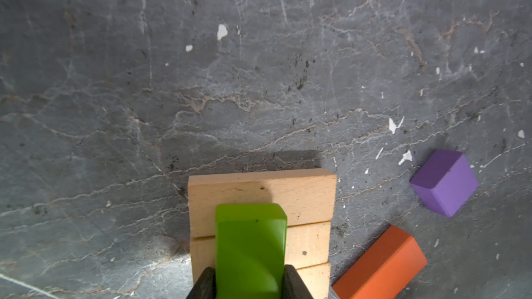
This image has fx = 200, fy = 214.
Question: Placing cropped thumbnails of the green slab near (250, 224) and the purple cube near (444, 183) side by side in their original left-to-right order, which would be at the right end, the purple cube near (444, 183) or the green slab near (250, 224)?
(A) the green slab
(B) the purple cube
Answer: B

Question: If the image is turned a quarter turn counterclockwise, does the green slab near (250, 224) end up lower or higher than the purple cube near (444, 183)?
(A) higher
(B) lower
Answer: B

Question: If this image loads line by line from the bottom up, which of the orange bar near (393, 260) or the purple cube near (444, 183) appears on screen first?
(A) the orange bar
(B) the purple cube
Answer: A

